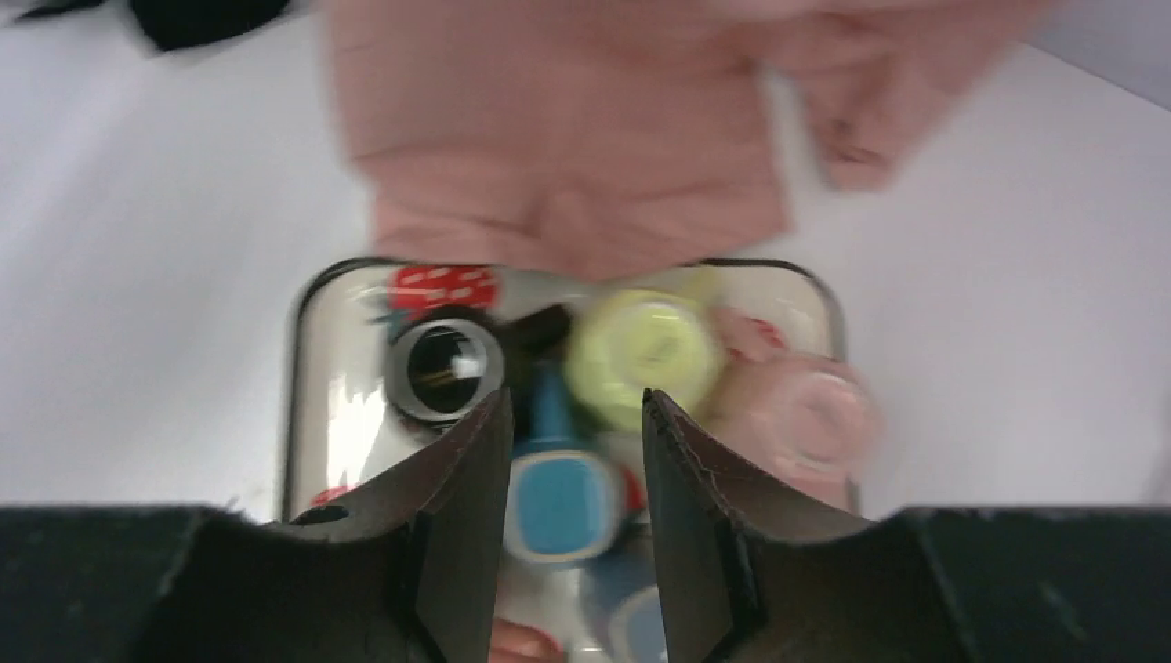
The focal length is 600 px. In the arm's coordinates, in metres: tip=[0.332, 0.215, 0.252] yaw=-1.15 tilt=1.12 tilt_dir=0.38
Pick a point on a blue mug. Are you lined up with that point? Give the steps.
Blue mug: at (566, 514)
Going straight down, the gripper lands at: (558, 437)
Gap right in the picture ≈ 0.004 m
Gap up in the picture ≈ -0.036 m
Picture right, in the arm's axes = (cos(yaw), sin(yaw)) = (cos(-1.15), sin(-1.15)) = (0.408, -0.913)
Picture up, in the arm's axes = (-sin(yaw), cos(yaw)) = (0.913, 0.408)
Move = gap right · picture right + gap up · picture up = 0.004 · (0.408, -0.913) + (-0.036) · (0.913, 0.408) = (-0.031, -0.018) m
Goal = tip + move = (0.332, 0.215) + (-0.031, -0.018) = (0.301, 0.197) m
Distance to move = √((-0.031)² + (-0.018)²) = 0.036 m
Lined up (within 0.02 m)? 0.036 ≥ 0.02, so no
